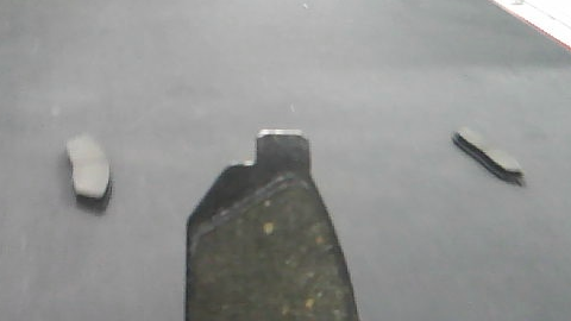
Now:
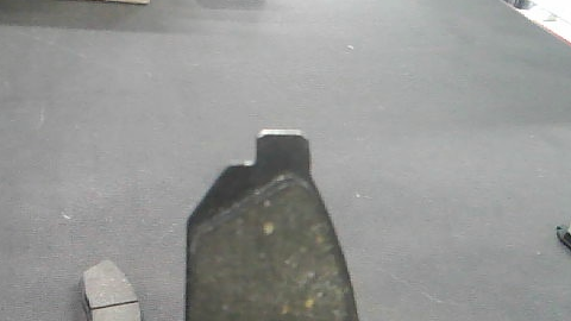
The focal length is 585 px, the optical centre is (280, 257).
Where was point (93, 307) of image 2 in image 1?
[73, 161]
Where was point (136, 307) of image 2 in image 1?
[106, 163]
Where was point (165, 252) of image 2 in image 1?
[132, 137]
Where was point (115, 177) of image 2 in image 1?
[95, 89]
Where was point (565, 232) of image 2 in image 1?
[458, 135]
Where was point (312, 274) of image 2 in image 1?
moved
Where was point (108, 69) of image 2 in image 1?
[92, 15]
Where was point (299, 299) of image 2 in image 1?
moved
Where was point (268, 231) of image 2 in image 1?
moved
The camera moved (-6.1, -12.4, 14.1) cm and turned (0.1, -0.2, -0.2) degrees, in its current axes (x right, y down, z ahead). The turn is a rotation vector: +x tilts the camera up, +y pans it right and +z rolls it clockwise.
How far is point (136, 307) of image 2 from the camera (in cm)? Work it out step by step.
Same point in image 1: (106, 163)
Lens distortion: small
With the camera's turn undone = (106, 163) rotated by (-0.1, 0.2, 0.2) degrees = (109, 164)
Parallax in y = 164 - 307 = -143 px
Pixels from centre = 164 - 257 = -93 px
Depth = (focal length × move down - pixels from centre × move ahead) / parallax = (585 × (-12.4) - (-93) × 14.1) / (-143) = (-7254 - (-1311.3)) / (-143) = -5942.7 / (-143) = 41.6 cm
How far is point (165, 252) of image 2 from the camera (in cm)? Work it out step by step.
Same point in image 1: (132, 137)
Lens distortion: small
With the camera's turn undone = (132, 137) rotated by (-0.1, 0.2, 0.2) degrees = (135, 138)
Parallax in y = 138 - 252 = -114 px
Pixels from centre = 138 - 257 = -119 px
Depth = (focal length × move down - pixels from centre × move ahead) / parallax = (585 × (-12.4) - (-119) × 14.1) / (-114) = (-7254 - (-1677.9)) / (-114) = -5576.1 / (-114) = 48.9 cm
